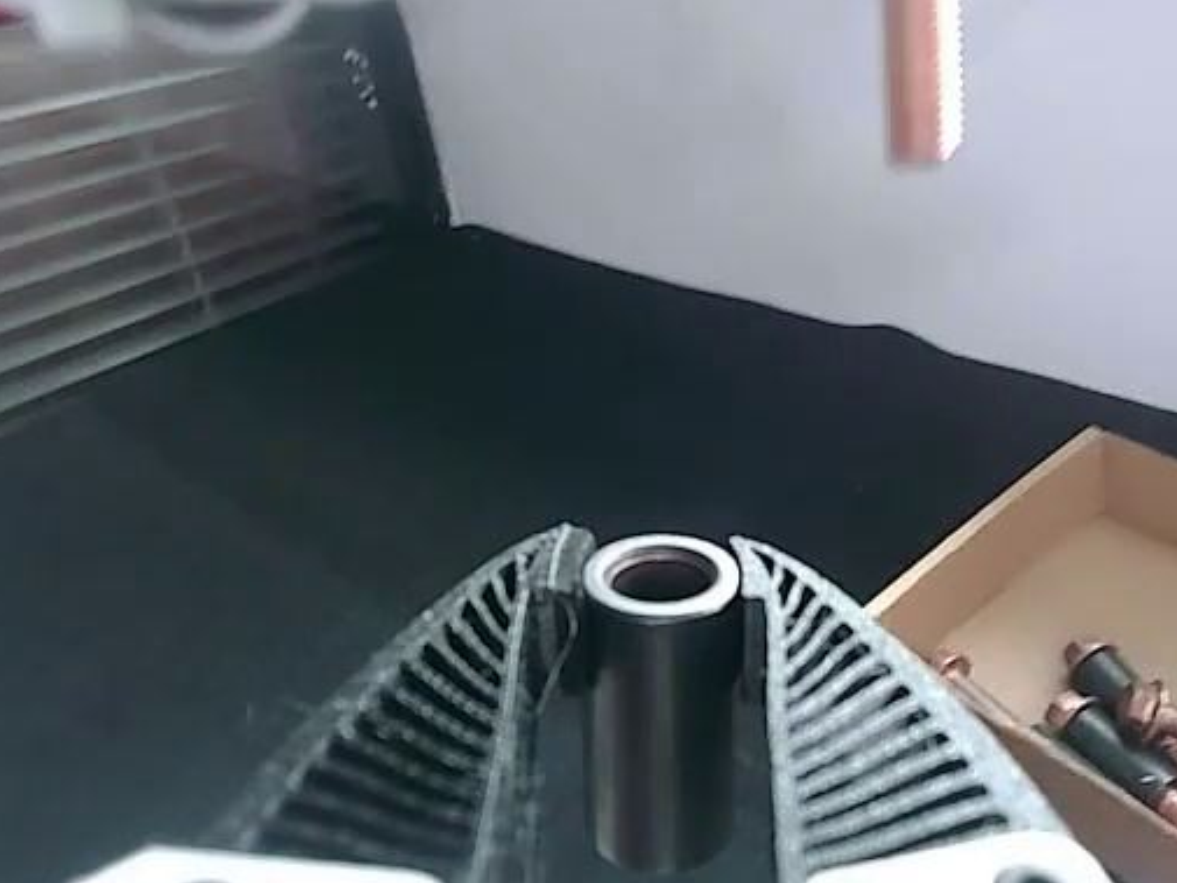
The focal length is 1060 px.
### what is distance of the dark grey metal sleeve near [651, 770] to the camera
Estimated at 0.126 m.

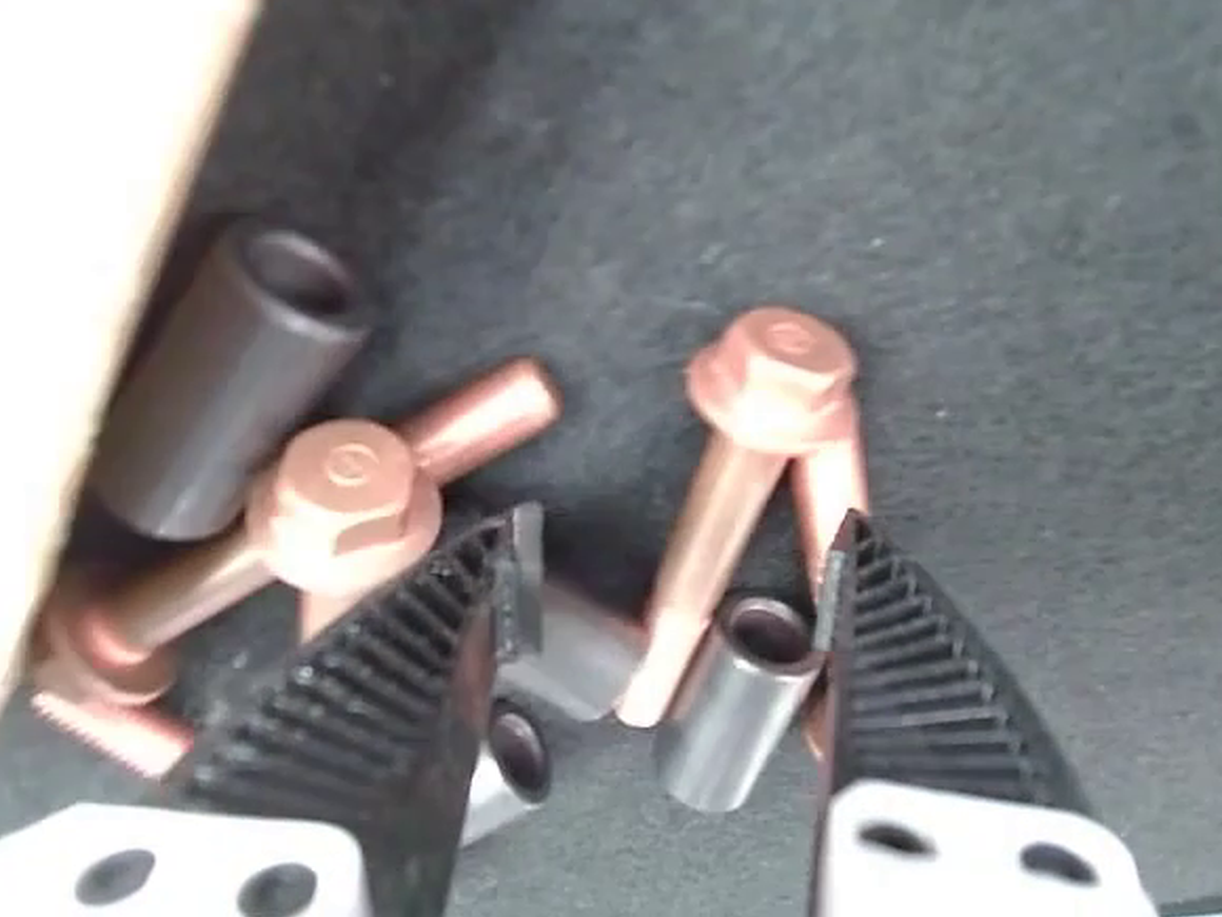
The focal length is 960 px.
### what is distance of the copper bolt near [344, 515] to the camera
Estimated at 0.108 m.

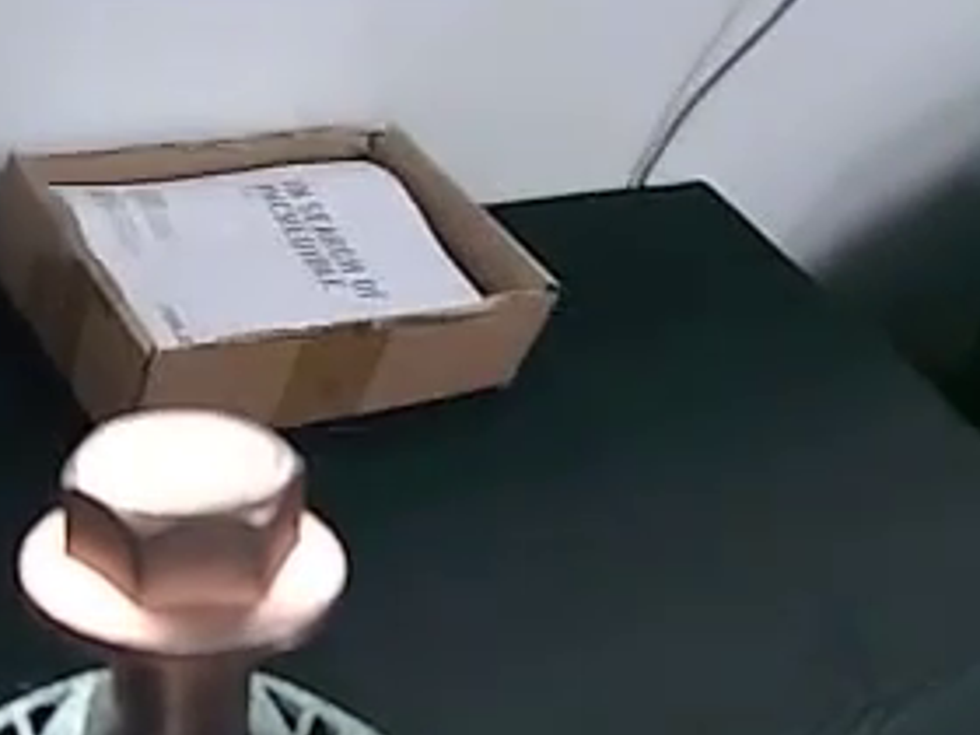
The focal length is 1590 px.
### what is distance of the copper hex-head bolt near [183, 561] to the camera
Estimated at 0.108 m.

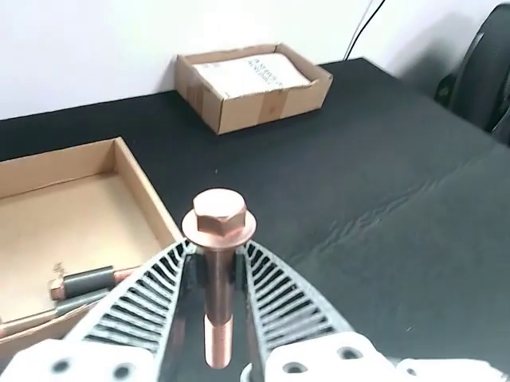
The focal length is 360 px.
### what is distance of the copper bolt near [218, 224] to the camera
Estimated at 0.109 m.

